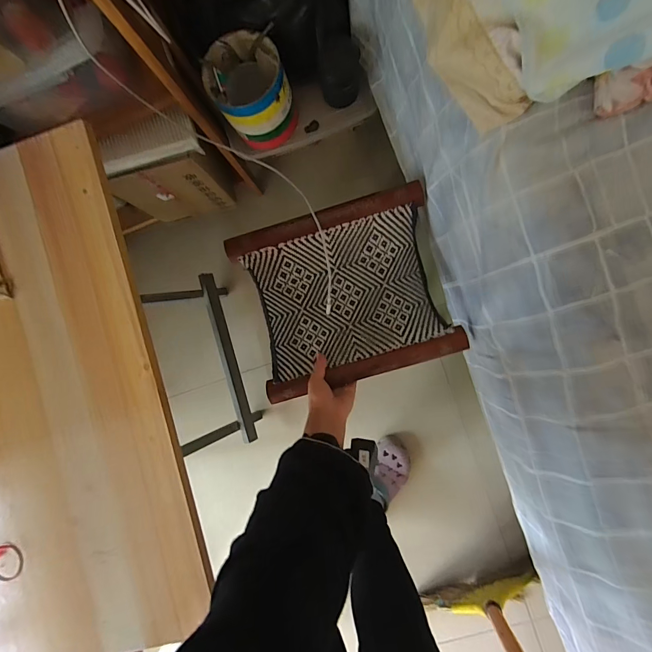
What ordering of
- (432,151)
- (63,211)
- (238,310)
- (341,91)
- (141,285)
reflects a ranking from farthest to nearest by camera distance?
(238,310), (141,285), (341,91), (432,151), (63,211)

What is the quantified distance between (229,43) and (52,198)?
0.36 metres

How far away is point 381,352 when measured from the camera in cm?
58.3

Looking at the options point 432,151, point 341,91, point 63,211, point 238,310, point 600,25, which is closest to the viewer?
point 600,25

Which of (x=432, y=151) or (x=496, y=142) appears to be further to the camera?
(x=432, y=151)

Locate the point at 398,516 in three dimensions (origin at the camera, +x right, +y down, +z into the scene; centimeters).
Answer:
(20.3, 53.2, 100.7)

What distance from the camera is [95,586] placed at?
431 millimetres

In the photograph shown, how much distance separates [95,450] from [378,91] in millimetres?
707

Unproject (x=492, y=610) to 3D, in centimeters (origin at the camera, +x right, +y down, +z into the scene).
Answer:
(29.6, 50.7, 63.9)

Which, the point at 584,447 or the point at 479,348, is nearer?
the point at 584,447

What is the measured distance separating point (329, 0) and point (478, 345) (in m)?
0.57

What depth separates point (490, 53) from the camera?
383 mm

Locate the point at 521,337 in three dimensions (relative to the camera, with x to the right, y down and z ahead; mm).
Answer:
(260, 15, 478)

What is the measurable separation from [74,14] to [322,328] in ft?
1.60

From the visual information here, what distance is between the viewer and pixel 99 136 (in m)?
0.55

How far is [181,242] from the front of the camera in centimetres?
88.8

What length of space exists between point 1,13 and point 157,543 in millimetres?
589

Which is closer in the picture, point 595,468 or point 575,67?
point 575,67

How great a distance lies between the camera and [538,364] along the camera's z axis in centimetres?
47.1

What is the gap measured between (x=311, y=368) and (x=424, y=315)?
0.20 metres

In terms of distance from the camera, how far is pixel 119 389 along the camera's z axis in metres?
0.42

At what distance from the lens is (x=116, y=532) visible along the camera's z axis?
430 mm

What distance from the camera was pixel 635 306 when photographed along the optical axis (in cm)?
41.5
